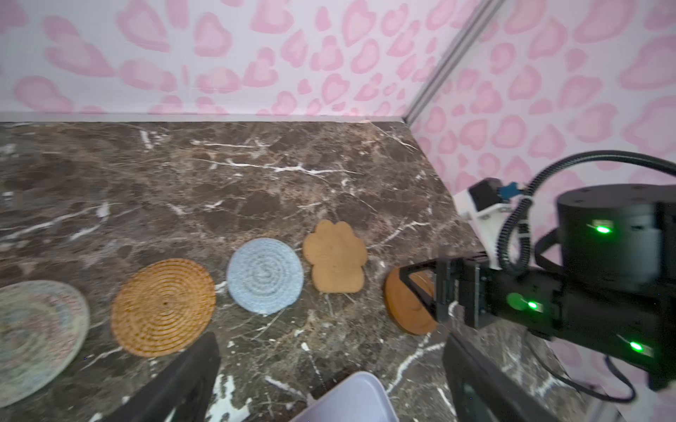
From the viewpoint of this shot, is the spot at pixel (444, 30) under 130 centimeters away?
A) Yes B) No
A
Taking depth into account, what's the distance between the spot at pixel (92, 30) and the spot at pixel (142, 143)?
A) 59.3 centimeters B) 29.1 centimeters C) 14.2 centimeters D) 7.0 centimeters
C
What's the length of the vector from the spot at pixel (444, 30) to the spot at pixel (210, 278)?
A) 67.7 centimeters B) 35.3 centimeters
A
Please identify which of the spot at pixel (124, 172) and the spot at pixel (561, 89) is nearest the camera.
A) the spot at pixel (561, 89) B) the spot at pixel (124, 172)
B
